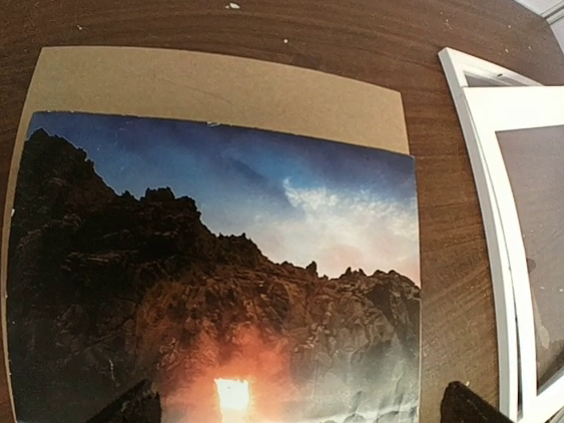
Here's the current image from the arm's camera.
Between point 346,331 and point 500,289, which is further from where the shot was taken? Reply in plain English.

My answer is point 500,289.

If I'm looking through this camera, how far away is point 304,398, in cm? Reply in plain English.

Point 304,398 sits about 20.4 centimetres away.

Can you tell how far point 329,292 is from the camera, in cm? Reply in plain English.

Around 22.5 centimetres.

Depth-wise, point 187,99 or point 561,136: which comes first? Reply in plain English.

point 187,99

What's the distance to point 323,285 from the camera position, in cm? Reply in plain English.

Depth: 22.5 centimetres.

